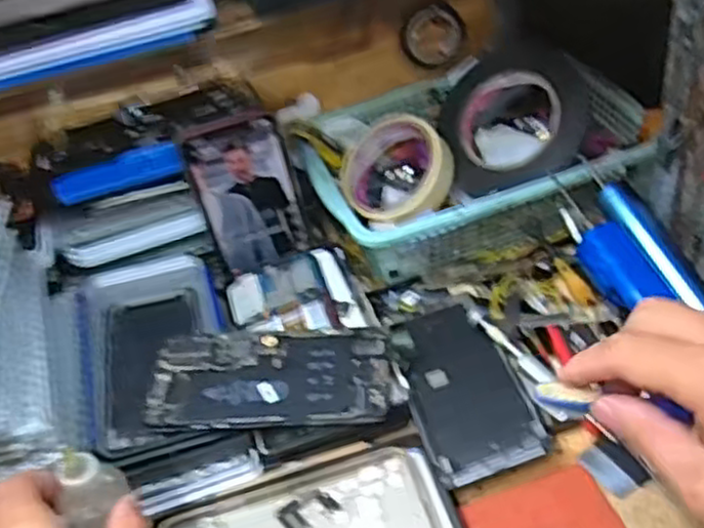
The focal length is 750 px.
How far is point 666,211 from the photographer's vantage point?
0.514 m

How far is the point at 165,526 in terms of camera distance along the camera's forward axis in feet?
1.530

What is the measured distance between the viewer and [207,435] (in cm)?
49.2

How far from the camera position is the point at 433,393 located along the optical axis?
1.619 ft

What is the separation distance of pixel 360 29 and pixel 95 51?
227 mm

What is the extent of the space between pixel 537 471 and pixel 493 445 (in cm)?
3.3

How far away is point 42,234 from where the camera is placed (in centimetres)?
57.3

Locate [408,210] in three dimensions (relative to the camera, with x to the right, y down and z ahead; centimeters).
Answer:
(4.6, -4.2, 59.9)

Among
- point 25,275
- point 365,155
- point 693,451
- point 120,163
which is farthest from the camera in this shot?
point 365,155

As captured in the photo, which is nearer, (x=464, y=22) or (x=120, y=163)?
(x=120, y=163)

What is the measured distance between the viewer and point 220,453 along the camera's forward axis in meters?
0.488

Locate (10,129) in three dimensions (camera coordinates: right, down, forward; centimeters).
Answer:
(-25.4, -10.0, 58.3)

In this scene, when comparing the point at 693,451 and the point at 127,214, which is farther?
the point at 127,214

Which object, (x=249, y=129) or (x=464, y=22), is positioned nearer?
(x=249, y=129)

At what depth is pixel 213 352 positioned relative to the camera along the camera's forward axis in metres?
0.516

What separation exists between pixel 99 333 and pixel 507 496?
0.311 m

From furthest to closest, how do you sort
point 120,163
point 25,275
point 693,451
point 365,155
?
point 365,155
point 120,163
point 25,275
point 693,451

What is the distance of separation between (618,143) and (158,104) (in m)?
0.381

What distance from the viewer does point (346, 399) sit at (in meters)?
0.477

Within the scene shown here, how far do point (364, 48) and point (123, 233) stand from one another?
0.842ft

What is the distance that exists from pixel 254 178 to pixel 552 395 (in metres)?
0.307

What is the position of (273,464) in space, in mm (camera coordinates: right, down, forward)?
(-50, 129, 485)

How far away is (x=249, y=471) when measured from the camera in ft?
1.587
